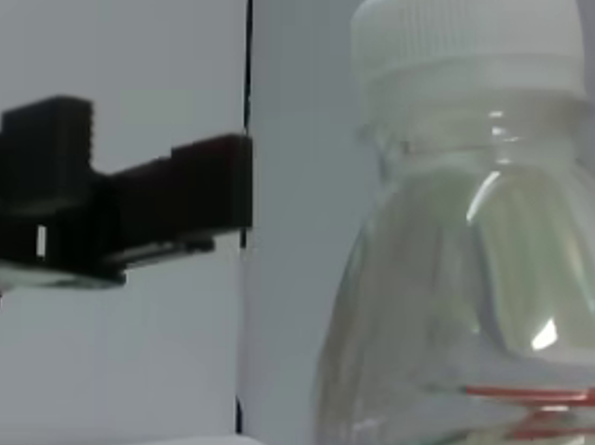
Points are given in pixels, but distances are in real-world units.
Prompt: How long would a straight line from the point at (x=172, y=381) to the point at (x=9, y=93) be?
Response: Approximately 24.7cm.

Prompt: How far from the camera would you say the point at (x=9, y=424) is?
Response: Approximately 90.2cm.

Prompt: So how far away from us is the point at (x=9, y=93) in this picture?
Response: Approximately 87.0cm.

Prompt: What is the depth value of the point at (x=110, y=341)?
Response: Approximately 93.1cm.

